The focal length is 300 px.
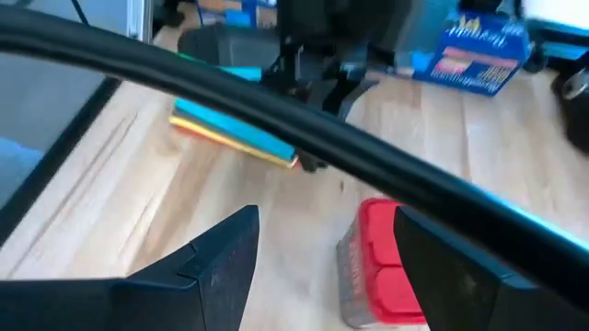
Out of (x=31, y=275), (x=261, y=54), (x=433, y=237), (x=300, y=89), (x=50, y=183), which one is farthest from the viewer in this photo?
(x=50, y=183)

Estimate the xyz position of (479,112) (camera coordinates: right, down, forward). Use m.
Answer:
(0.193, -0.058, 0.315)

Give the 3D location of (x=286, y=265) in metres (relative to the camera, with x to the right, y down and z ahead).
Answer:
(-0.009, 0.074, 0.224)

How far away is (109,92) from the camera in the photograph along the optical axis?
11.63 inches

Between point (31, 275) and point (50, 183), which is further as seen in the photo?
point (50, 183)

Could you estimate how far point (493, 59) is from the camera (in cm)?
29.6

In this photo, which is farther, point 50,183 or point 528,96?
point 528,96

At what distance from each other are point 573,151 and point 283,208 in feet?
0.97

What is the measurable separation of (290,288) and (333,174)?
103mm

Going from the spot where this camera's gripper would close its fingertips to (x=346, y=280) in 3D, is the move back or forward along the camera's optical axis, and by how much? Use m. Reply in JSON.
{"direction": "forward", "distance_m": 0.085}

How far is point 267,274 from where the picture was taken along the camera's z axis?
0.720ft

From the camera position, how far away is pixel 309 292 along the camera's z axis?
8.46 inches

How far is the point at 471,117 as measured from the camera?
31.1cm

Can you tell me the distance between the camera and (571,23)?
13.73 inches

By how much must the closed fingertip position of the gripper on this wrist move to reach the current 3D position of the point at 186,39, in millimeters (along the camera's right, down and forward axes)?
(-65, -80, 35)

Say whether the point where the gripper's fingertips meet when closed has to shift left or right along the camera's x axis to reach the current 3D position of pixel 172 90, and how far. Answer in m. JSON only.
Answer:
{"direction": "left", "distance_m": 0.031}

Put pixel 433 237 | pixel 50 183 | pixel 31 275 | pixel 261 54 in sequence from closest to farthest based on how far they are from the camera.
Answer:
pixel 433 237, pixel 261 54, pixel 31 275, pixel 50 183

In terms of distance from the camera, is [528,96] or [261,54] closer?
[261,54]

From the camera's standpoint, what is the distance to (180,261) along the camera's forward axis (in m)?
0.07

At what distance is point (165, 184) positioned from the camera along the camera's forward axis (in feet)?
0.82

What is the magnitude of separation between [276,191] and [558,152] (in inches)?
11.13

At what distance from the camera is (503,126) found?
0.31 metres

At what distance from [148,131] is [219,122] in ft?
0.23

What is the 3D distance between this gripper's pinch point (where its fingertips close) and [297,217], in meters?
0.14

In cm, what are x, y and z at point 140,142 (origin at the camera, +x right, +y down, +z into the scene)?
(-14.4, -2.2, 27.0)

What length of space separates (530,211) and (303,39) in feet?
0.81

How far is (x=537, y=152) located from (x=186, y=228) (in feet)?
1.10
